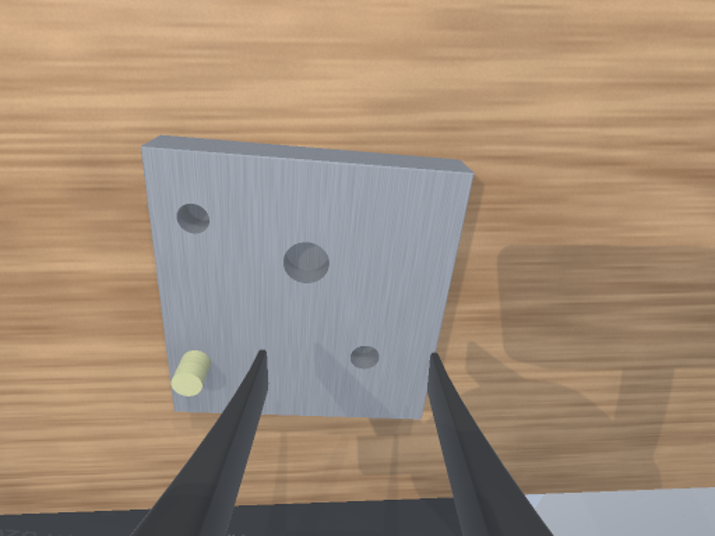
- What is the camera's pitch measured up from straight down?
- 28 deg
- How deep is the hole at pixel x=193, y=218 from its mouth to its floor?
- 13 millimetres
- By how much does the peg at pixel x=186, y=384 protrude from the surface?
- 14 millimetres
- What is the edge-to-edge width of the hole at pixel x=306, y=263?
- 17 millimetres
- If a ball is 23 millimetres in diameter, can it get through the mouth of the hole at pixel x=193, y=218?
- No
